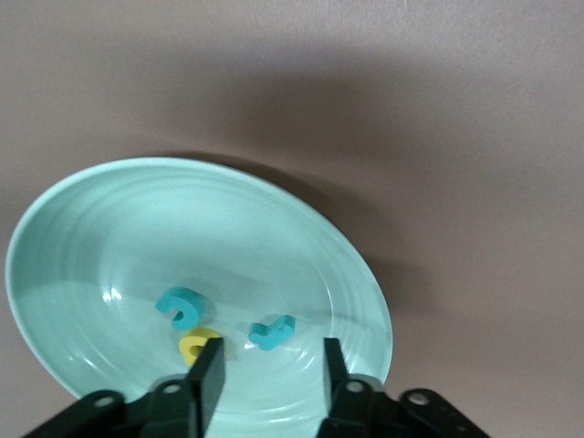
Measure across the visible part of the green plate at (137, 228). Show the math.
Actual size: about 18.5 cm
Opposite edges: (11, 239), (391, 356)
Apparent size = sqrt((391 - 11)^2 + (356 - 239)^2) = 398 px
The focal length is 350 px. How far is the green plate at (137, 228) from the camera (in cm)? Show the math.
Distance from the camera = focal length * actual size / apparent size = 350 * 18.5 / 398 = 16.3 cm
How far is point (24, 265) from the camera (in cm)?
17.1
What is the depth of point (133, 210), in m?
0.168
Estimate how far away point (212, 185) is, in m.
0.158
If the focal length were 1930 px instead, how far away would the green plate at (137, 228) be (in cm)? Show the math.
Distance from the camera = focal length * actual size / apparent size = 1930 * 18.5 / 398 = 89.7 cm
